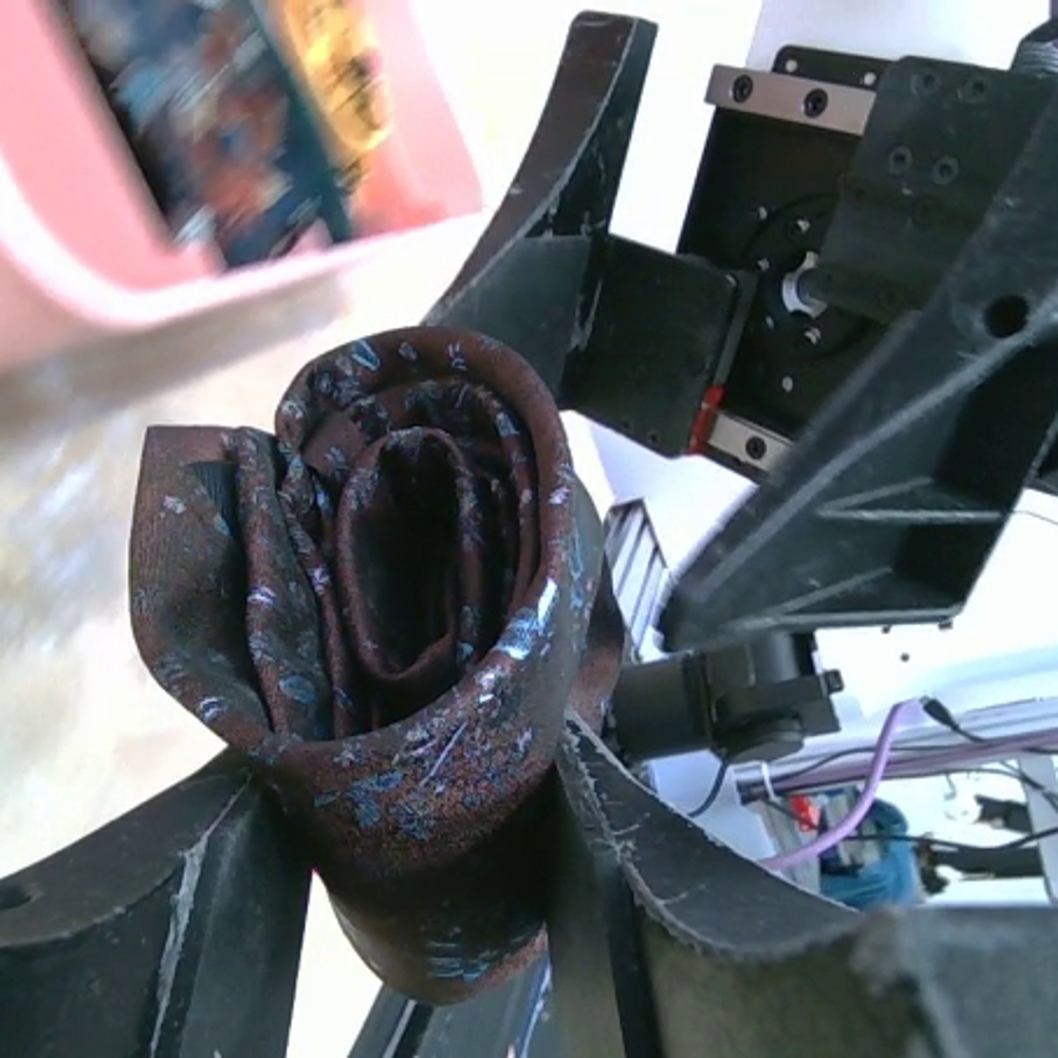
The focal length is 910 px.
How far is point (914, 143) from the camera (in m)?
0.181
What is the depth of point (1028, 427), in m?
0.172
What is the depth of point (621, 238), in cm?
23.8
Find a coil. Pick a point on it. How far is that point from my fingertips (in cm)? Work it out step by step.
Where the fingertips would meet: pixel (428, 717), depth ≈ 14.8 cm
Coil: pixel (383, 630), depth ≈ 11.6 cm
Forward = object depth - fingertip depth = 11.6 - 14.8 = -3.2 cm
Right of the fingertips ≈ -0.4 cm
Down from the fingertips ≈ -1.6 cm
Total distance = √(forward² + right² + down²) = √((-3.2)² + (-0.4)² + (-1.6)²) = 3.6 cm
